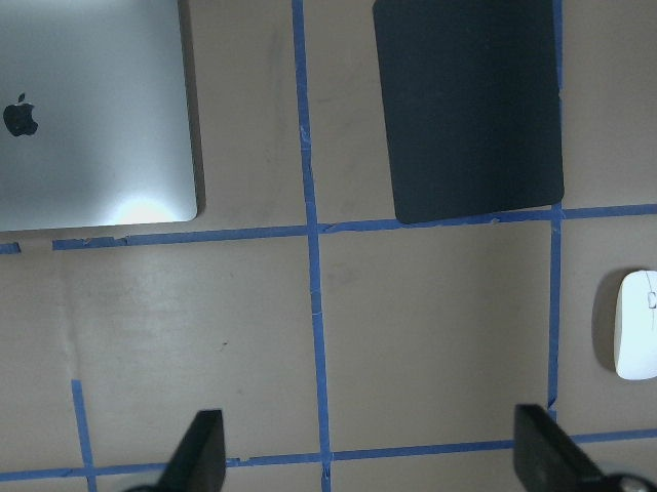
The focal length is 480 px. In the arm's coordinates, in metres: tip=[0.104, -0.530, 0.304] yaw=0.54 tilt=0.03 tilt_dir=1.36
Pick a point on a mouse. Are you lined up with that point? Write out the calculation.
Mouse: pixel (636, 324)
Where the gripper would land: (337, 277)
Error right in the image ~ 0.293 m
Error up in the image ~ -0.054 m
Image right, in the arm's axes = (cos(yaw), sin(yaw)) = (cos(0.54), sin(0.54)) = (0.858, 0.514)
Image up, in the arm's axes = (-sin(yaw), cos(yaw)) = (-0.514, 0.858)
Move = error right * image right + error up * image up = 0.293 * (0.858, 0.514) + (-0.054) * (-0.514, 0.858) = (0.279, 0.104) m
New position = tip + move = (0.104, -0.530) + (0.279, 0.104) = (0.383, -0.426) m
Distance to move = sqrt(0.279**2 + 0.104**2) = 0.298 m
Lined up (within 0.02 m)? 0.298 >= 0.02, so no
